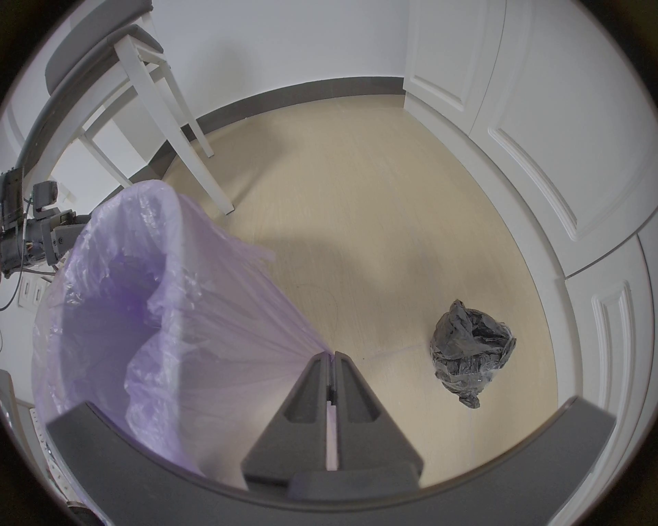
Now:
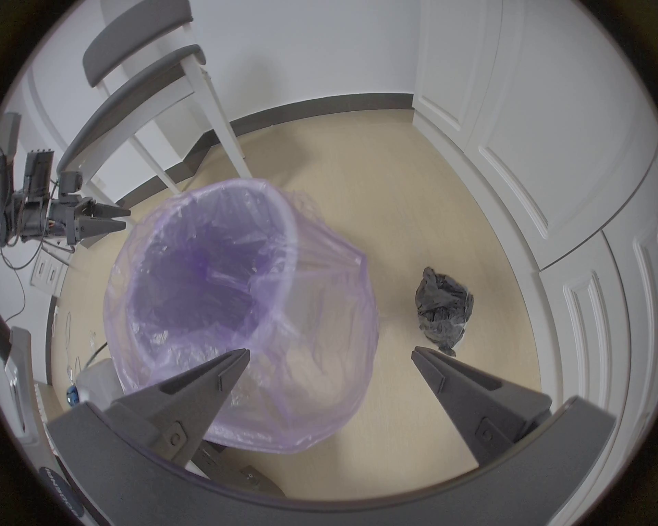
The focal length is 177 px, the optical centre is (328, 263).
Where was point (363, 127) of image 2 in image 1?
[348, 113]
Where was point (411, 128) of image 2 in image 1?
[403, 113]
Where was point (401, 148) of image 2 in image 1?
[394, 133]
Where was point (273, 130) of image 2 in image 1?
[247, 123]
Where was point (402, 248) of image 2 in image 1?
[405, 257]
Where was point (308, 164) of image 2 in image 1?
[283, 156]
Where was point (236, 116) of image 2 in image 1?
[206, 110]
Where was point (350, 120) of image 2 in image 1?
[333, 107]
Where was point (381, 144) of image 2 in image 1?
[369, 130]
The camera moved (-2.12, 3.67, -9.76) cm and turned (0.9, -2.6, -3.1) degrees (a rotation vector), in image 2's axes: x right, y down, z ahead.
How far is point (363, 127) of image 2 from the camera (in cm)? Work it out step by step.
Match in image 1: (348, 113)
Lens distortion: too large to triangulate
Depth ≈ 65.9 cm
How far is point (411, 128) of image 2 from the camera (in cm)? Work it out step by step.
Match in image 1: (403, 113)
Lens distortion: too large to triangulate
Depth ≈ 63.6 cm
